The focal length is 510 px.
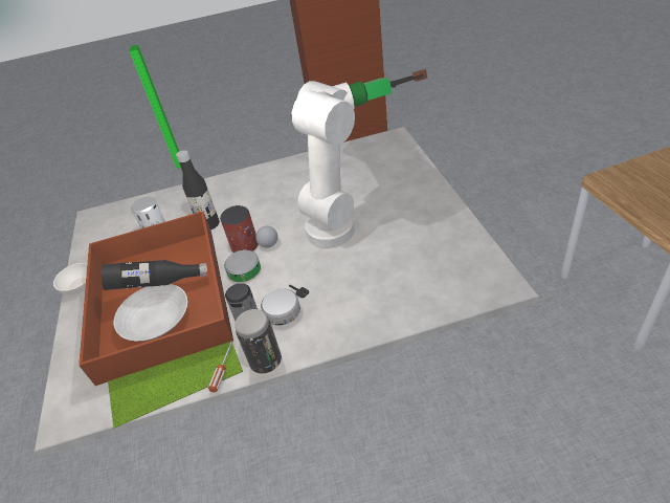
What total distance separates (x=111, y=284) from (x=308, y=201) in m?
0.492

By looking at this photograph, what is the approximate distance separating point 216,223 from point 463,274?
681 mm

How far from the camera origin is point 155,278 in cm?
118.2

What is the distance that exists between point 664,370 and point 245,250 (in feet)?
4.608

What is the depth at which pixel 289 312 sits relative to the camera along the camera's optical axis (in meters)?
1.117

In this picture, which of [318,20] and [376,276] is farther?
[318,20]

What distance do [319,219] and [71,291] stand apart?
0.638 meters

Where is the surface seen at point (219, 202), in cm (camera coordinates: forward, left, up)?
(150.7, 34.0, 14.3)

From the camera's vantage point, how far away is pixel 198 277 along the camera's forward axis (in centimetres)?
128.1

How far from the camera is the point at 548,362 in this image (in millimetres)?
1743

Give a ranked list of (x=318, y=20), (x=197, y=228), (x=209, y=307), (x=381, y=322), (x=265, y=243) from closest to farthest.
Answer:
(x=381, y=322)
(x=209, y=307)
(x=265, y=243)
(x=197, y=228)
(x=318, y=20)

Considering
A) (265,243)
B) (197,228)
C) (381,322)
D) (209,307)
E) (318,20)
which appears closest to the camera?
(381,322)

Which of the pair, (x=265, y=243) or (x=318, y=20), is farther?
(x=318, y=20)

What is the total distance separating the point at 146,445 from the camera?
170.7cm

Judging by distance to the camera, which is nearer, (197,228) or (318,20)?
(197,228)

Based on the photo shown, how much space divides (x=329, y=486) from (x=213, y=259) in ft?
2.625

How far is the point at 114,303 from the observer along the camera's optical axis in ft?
4.105

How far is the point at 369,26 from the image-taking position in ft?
6.856

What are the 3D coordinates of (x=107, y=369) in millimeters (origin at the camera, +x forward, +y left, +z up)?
(1060, 471, -244)

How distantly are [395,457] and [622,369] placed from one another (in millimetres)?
808

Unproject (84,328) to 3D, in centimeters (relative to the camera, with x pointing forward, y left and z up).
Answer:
(110.3, 54.0, -16.6)

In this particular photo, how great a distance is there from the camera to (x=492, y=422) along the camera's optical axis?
5.287 ft

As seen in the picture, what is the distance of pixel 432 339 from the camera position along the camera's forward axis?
1.872m
